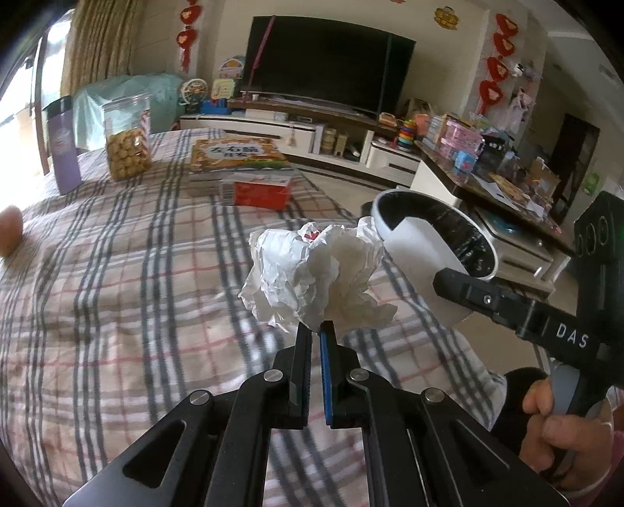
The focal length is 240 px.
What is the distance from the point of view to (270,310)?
0.412ft

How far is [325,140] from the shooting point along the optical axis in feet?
5.111

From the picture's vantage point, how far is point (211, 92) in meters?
1.450

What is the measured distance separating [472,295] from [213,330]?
0.177m

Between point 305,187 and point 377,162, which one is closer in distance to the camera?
point 305,187

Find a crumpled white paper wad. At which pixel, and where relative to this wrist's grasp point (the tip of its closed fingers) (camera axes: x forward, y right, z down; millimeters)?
(312, 273), offset (-25, -2, -32)

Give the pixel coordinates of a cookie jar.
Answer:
(126, 135)

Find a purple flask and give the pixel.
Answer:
(62, 144)

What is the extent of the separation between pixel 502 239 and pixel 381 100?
3.924 feet

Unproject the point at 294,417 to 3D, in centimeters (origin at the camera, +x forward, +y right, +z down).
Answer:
(6.5, -0.7, 4.7)

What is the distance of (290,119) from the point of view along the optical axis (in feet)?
4.970

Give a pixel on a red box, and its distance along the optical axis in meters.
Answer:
(259, 190), 0.267 meters

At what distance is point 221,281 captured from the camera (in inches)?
7.85

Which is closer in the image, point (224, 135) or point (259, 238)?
point (259, 238)

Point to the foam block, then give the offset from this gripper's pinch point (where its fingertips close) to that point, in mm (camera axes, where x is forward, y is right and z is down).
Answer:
[421, 261], offset (14, 68, -38)

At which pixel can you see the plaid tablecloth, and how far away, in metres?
(117, 293), 0.160 metres

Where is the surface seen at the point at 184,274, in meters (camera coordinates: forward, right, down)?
(0.194, -0.119, 0.006)

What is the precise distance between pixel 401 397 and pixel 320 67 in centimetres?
188.5

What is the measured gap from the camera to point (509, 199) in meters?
0.843

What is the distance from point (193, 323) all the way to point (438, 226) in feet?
1.304

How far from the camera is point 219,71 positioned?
4.697ft

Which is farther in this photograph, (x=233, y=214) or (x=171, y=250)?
(x=233, y=214)

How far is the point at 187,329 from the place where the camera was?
16.2 centimetres
